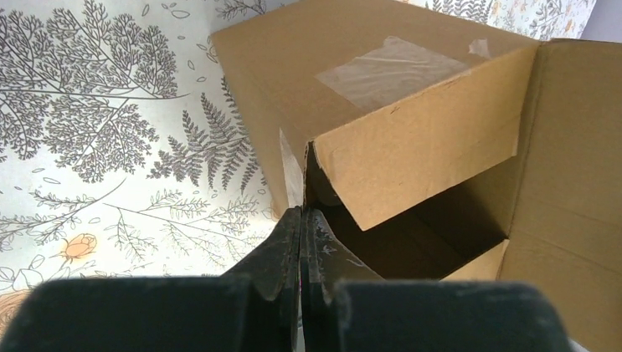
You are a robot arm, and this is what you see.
<question>Tell me how far it is between the spot at pixel 415,135 and the spot at pixel 160,250. Use cm.</question>
<answer>22.5 cm</answer>
<question>Depth-wise, which is further back, the spot at pixel 29,269 or the spot at pixel 385,31?</question>
<answer>the spot at pixel 29,269</answer>
<question>the spot at pixel 226,53 further than 40 cm from cam
(Y/N)</question>
<answer>N</answer>
<question>What's the depth of the spot at pixel 160,250 in this frame in cm?</question>
<answer>28.4 cm</answer>
<question>Assess if the spot at pixel 277,7 is at a larger distance from the camera than the spot at pixel 620,176. (Y/N)</question>
<answer>Y</answer>
<question>Depth of the spot at pixel 415,135 from the viewer in cm?</question>
<answer>14.7 cm</answer>
<question>Taking depth into account, what's the distance between the spot at pixel 277,7 and the spot at pixel 385,31 in cm?</question>
<answer>10.9 cm</answer>
